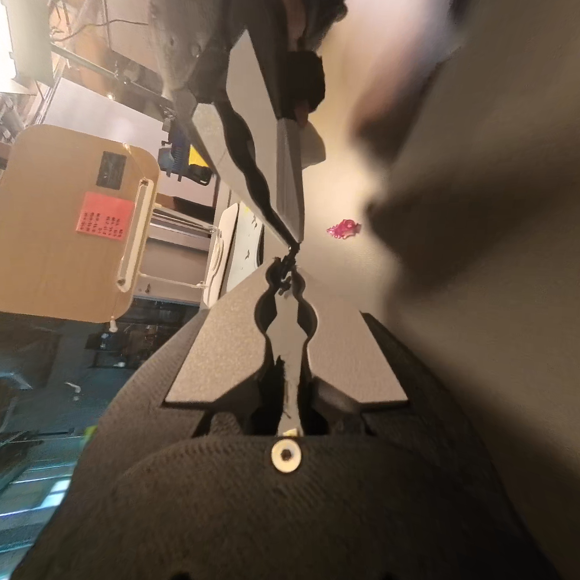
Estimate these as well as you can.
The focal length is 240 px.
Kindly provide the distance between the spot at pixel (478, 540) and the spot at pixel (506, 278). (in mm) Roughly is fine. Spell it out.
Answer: Eighty-five millimetres
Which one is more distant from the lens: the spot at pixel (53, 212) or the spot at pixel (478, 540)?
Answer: The spot at pixel (53, 212)
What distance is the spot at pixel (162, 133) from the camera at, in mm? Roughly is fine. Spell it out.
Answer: Four thousand seven hundred thirty-four millimetres
